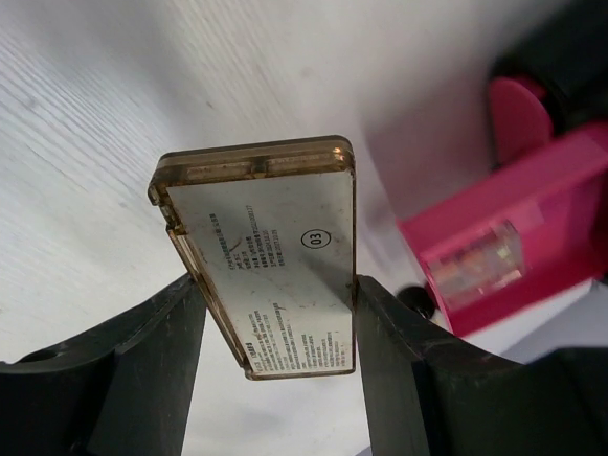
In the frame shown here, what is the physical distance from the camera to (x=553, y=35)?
237 millimetres

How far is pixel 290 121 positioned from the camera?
0.763 ft

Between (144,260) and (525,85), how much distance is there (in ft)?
0.809

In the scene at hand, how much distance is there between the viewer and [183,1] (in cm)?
16.9

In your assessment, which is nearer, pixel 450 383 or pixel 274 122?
pixel 450 383

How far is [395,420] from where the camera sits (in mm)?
83

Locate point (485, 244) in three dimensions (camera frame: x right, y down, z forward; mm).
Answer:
(124, 11, 284)

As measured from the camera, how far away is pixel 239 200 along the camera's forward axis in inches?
4.22

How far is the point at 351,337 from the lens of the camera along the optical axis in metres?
0.165

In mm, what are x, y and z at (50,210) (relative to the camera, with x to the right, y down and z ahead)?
(-126, -9, 200)

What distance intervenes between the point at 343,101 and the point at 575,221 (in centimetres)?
19.9

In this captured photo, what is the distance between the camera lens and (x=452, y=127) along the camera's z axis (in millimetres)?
301

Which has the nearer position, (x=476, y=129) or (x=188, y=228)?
(x=188, y=228)

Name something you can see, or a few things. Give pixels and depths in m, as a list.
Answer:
- compact [266,241]: 0.120 m

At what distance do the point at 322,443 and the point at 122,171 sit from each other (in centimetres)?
62.6

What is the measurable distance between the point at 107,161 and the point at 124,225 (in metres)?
0.042

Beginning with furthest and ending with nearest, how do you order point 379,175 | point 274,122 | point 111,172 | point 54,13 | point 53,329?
point 379,175 → point 53,329 → point 274,122 → point 111,172 → point 54,13

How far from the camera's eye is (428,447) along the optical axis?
6.4 cm
